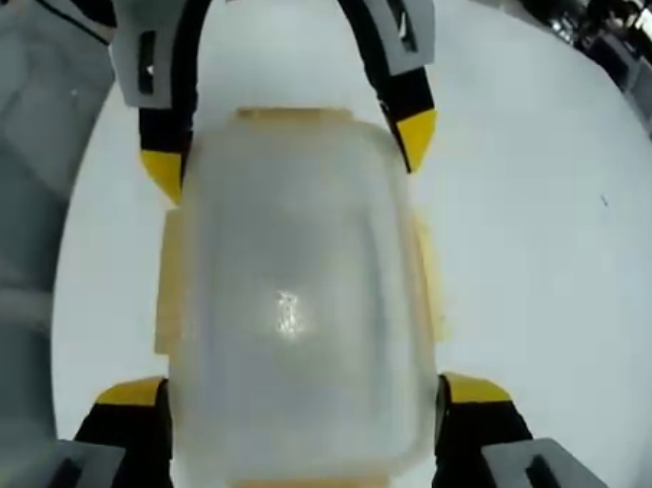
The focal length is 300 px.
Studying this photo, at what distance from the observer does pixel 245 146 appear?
0.545 feet

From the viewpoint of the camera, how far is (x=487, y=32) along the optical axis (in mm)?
379

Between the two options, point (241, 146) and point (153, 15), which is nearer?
point (153, 15)

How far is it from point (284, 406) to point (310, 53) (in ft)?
1.024

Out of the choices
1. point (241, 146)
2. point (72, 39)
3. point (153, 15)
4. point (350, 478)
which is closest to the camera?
point (153, 15)

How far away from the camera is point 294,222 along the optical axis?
159 mm

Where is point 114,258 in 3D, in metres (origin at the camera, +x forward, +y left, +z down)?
(0.178, 0.149, 0.011)

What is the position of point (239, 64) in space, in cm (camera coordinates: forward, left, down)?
(25.9, 8.4, -18.1)

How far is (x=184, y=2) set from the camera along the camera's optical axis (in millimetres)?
72

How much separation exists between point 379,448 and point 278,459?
49mm

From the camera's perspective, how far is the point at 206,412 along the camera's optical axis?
12.0 cm

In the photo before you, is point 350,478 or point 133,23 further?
point 350,478

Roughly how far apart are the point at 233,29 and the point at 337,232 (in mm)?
299

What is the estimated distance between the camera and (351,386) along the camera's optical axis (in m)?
0.134

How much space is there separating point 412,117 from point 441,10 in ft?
1.490

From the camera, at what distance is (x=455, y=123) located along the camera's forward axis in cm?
26.5

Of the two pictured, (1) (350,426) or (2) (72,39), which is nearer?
(1) (350,426)

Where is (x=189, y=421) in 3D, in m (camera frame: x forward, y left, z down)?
(0.116, 0.063, 0.085)

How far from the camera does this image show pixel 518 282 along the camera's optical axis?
213mm

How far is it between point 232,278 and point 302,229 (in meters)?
0.044

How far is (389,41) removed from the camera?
0.306 feet

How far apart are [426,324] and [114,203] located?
230 mm

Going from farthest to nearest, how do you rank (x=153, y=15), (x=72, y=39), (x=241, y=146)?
(x=72, y=39), (x=241, y=146), (x=153, y=15)
